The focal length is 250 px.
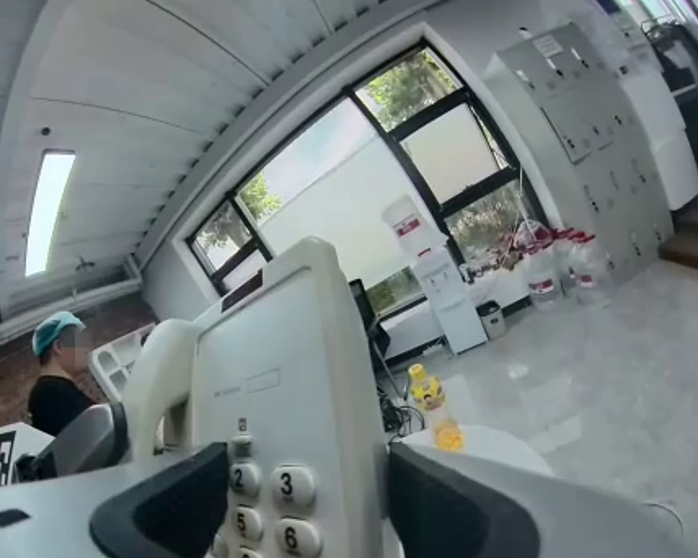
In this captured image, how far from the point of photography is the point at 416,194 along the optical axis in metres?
2.555

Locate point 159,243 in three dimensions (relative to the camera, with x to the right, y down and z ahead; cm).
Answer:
(-255.7, -59.3, 280.5)

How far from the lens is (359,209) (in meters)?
2.711

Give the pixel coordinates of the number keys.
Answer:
(299, 539)

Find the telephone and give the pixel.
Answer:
[291, 470]

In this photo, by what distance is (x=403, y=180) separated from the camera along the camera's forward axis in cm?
255.3

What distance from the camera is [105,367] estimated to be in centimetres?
193.0

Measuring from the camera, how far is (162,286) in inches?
118.93

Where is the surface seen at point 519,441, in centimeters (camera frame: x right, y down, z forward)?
(39.0, 32.6, 42.6)

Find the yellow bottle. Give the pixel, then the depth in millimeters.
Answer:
(426, 389), 489 millimeters

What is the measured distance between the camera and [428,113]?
2327 millimetres

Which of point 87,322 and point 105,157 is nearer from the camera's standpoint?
point 105,157

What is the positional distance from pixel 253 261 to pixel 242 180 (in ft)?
3.383

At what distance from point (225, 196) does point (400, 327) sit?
260.3cm

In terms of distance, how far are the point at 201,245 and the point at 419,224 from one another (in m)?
2.879

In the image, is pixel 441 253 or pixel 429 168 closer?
pixel 441 253

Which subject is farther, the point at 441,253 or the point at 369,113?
the point at 369,113

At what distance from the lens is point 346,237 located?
2.789 metres

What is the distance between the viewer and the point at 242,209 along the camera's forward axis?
2.873 m

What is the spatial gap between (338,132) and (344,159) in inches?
11.98
